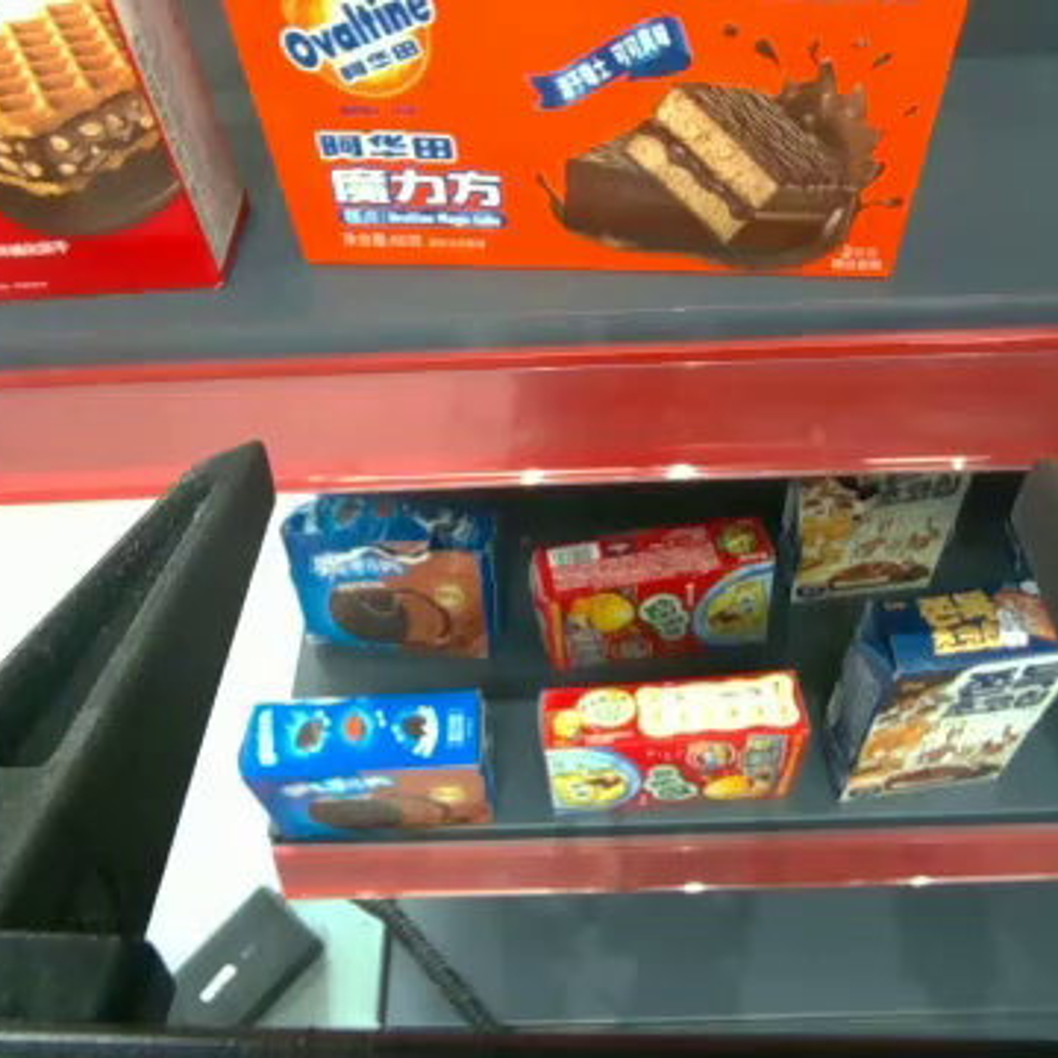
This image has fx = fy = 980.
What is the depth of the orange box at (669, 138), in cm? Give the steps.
True size ~ 15.1 cm
Opposite edges: (268, 138), (930, 138)
Size in pixels = 930 - 268 = 662 px
Distance from the camera = focal length * true size / size in pixels = 980 * 15.1 / 662 = 22.4 cm
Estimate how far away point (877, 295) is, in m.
0.245
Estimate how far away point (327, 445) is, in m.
0.257
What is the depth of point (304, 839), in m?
0.583
